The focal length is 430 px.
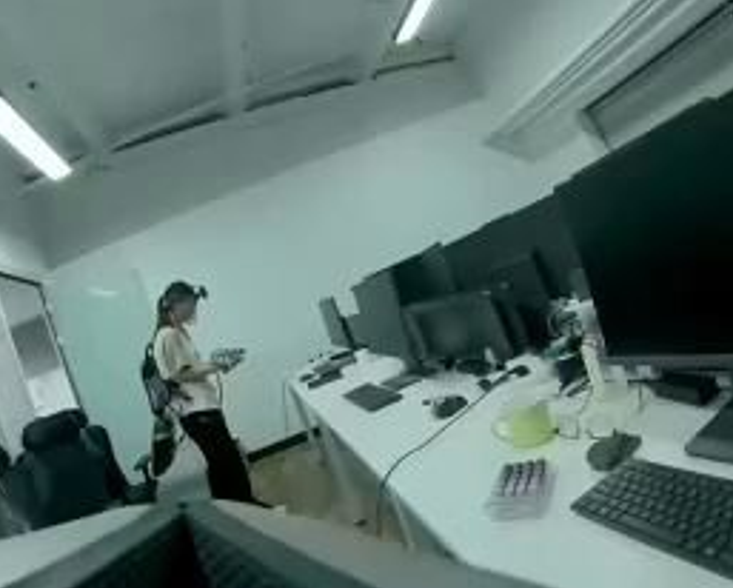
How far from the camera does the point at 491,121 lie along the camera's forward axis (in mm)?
4916

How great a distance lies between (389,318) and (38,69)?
2892 mm

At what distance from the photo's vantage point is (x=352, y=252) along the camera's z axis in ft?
13.799

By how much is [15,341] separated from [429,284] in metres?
2.866

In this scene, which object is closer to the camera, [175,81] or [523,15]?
[175,81]

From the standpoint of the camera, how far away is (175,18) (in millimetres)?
2715

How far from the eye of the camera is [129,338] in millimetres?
3476

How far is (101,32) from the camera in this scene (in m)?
2.431

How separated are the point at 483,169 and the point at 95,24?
12.990 feet

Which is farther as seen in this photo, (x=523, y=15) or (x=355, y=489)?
(x=523, y=15)

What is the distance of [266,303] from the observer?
153.65 inches

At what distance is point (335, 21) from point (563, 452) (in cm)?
405.7

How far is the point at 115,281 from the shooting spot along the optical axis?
352.8 centimetres

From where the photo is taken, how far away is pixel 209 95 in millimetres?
3935

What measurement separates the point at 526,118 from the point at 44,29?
436.3 cm

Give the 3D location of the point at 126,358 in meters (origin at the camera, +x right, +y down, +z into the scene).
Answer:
(-2.107, 0.612, 3.435)

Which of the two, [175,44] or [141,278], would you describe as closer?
[175,44]

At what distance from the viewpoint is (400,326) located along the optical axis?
1583 millimetres

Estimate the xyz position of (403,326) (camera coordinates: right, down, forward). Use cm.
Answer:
(13.0, 11.4, 156.8)

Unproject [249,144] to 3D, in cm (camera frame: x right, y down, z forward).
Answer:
(-111.7, -153.9, 415.0)

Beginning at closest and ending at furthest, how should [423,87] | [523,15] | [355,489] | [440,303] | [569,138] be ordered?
[440,303] → [355,489] → [523,15] → [569,138] → [423,87]

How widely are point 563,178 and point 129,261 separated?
4467 mm

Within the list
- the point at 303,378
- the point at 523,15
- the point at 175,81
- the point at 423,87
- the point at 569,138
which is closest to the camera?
the point at 303,378
